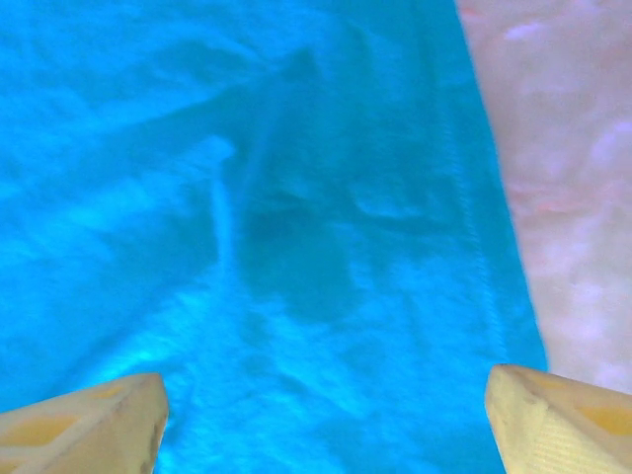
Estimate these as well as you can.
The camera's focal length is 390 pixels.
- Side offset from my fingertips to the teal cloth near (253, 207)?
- Close to 2.9 cm left.
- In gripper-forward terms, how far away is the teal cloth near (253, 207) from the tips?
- 8.0 cm from the fingertips.
